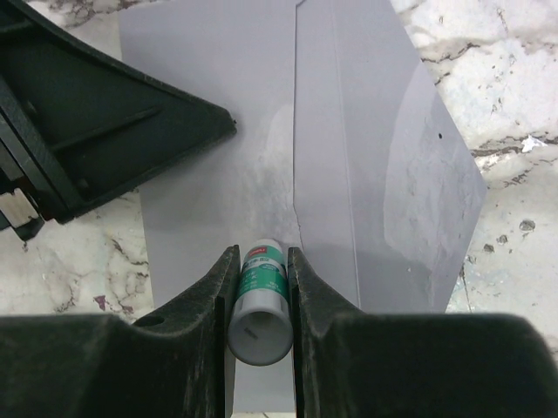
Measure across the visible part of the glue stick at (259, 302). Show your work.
True size ~ 1.6 cm
Edge pixels: (235, 302), (288, 302)
Size in pixels = 288 - 235 = 53 px
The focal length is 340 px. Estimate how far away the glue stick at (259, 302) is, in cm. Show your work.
Distance from the camera = focal length * true size / size in pixels = 340 * 1.6 / 53 = 10.3 cm
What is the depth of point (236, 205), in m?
0.18
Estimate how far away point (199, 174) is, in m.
0.18
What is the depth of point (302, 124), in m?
0.17
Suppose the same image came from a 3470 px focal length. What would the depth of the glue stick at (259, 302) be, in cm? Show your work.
Distance from the camera = focal length * true size / size in pixels = 3470 * 1.6 / 53 = 104.8 cm
